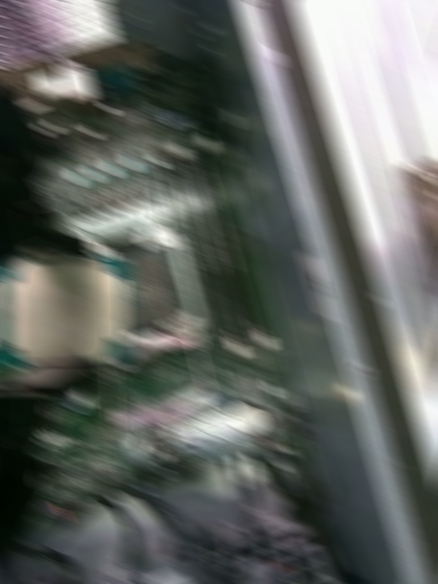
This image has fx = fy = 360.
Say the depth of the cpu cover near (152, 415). Approximately 11 inches
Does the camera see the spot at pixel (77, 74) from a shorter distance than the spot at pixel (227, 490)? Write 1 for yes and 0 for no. 1
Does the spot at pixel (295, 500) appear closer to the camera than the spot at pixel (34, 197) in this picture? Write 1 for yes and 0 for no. 0
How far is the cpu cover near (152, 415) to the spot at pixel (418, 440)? Approximately 7 inches
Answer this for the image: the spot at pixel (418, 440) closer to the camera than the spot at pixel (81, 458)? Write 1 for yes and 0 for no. 1
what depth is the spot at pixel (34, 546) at Approximately 11 inches
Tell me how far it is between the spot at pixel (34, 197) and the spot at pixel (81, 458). Approximately 9 inches
